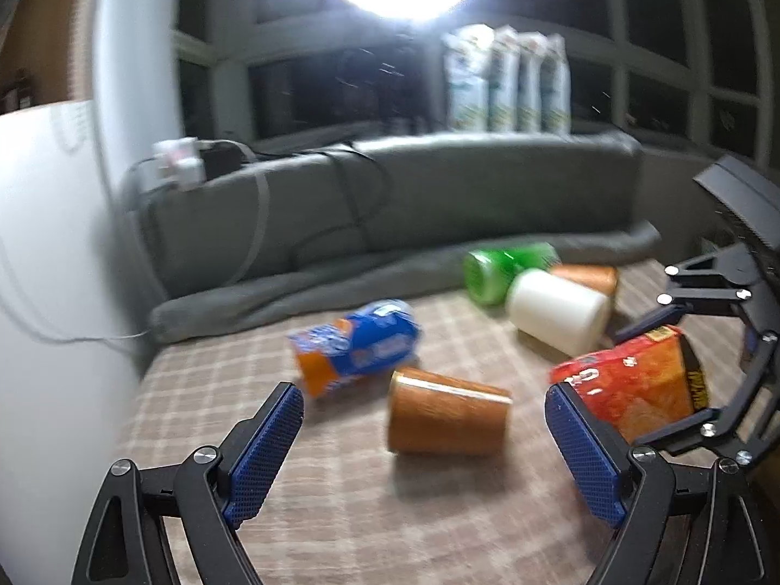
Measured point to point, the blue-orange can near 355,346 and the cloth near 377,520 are 15 cm apart.
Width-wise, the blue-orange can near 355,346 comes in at 6 cm.
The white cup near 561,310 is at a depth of 31 cm.
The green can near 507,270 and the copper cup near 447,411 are 23 cm apart.
